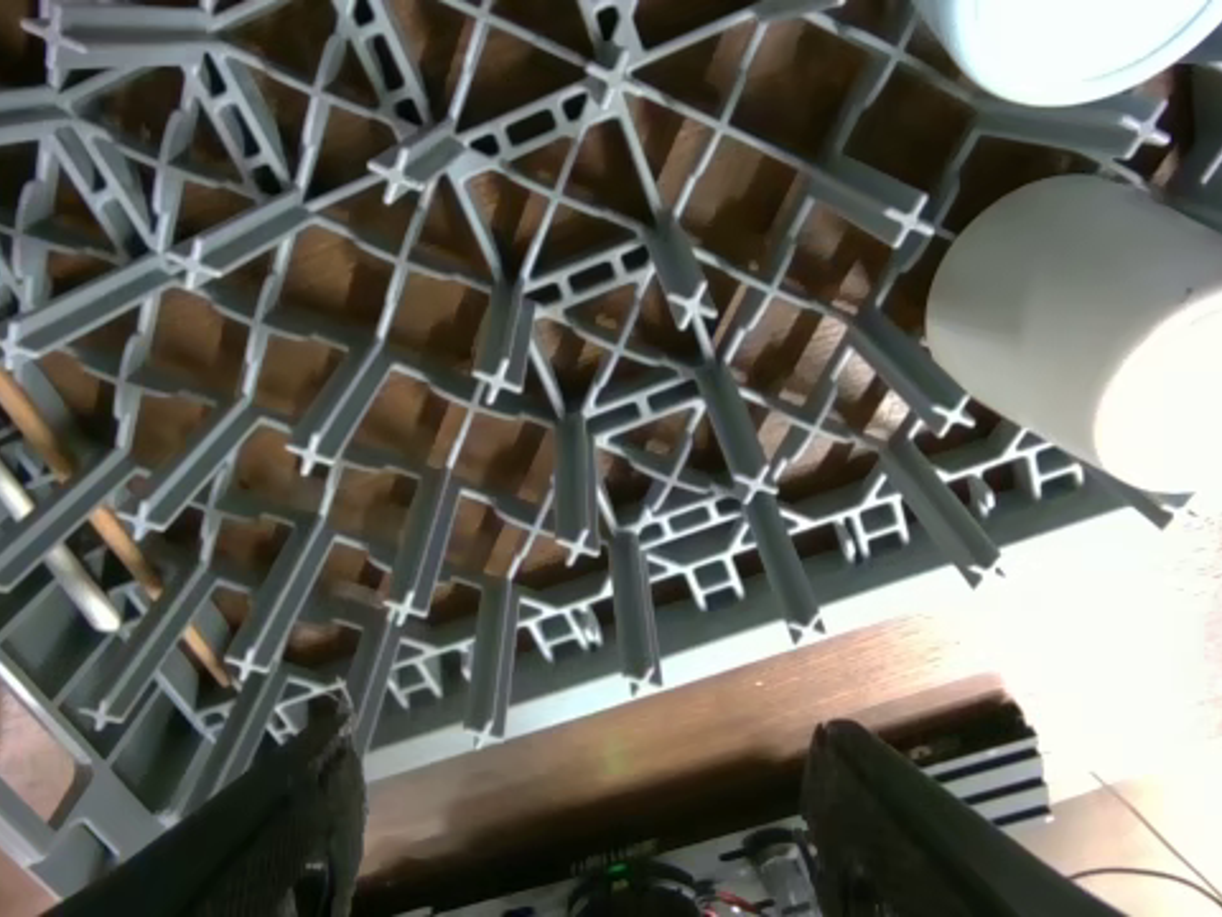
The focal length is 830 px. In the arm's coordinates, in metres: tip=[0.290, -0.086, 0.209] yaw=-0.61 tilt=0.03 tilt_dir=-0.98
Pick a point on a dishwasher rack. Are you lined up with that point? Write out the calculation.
Dishwasher rack: pixel (546, 383)
Going straight down, the gripper lands at: (573, 307)
Error right in the image ≈ -0.010 m
Error up in the image ≈ -0.026 m
Image right, in the arm's axes = (cos(yaw), sin(yaw)) = (cos(-0.61), sin(-0.61)) = (0.820, -0.573)
Image up, in the arm's axes = (-sin(yaw), cos(yaw)) = (0.573, 0.820)
Move = error right × image right + error up × image up = -0.010 × (0.820, -0.573) + (-0.026) × (0.573, 0.820) = (-0.023, -0.016) m
New position = tip + move = (0.290, -0.086) + (-0.023, -0.016) = (0.267, -0.102) m
Length of the move = √((-0.023)² + (-0.016)²) = 0.028 m
Lined up (within 0.02 m)? 0.028 ≥ 0.02, so no
